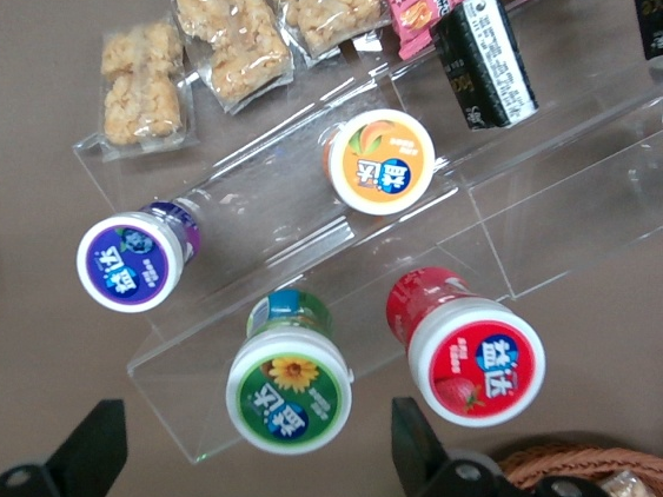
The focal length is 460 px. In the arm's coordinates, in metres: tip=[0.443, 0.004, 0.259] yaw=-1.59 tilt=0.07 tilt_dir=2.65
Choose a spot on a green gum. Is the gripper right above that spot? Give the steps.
Green gum: at (289, 389)
Where the gripper would land: (271, 357)
Offset right in the picture ≈ 0.007 m
Offset up in the picture ≈ -0.014 m
Picture right, in the arm's axes = (cos(yaw), sin(yaw)) = (cos(-1.59), sin(-1.59)) = (-0.019, -1.000)
Picture up, in the arm's axes = (-sin(yaw), cos(yaw)) = (1.000, -0.019)
Move = offset right · picture right + offset up · picture up = 0.007 · (-0.019, -1.000) + (-0.014) · (1.000, -0.019) = (-0.014, -0.007) m
Goal = tip + move = (0.443, 0.004) + (-0.014, -0.007) = (0.429, -0.003) m
Length of the move = √((-0.014)² + (-0.007)²) = 0.016 m
Lined up (within 0.02 m)? 0.016 < 0.02, so yes
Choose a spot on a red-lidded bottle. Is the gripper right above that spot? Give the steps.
Red-lidded bottle: at (475, 360)
Where the gripper would land: (271, 357)
Offset right in the picture ≈ 0.086 m
Offset up in the picture ≈ -0.003 m
Picture right, in the arm's axes = (cos(yaw), sin(yaw)) = (cos(-1.59), sin(-1.59)) = (-0.019, -1.000)
Picture up, in the arm's axes = (-sin(yaw), cos(yaw)) = (1.000, -0.019)
Move = offset right · picture right + offset up · picture up = 0.086 · (-0.019, -1.000) + (-0.003) · (1.000, -0.019) = (-0.005, -0.086) m
Goal = tip + move = (0.443, 0.004) + (-0.005, -0.086) = (0.438, -0.082) m
Length of the move = √((-0.005)² + (-0.086)²) = 0.086 m
Lined up (within 0.02 m)? 0.086 ≥ 0.02, so no
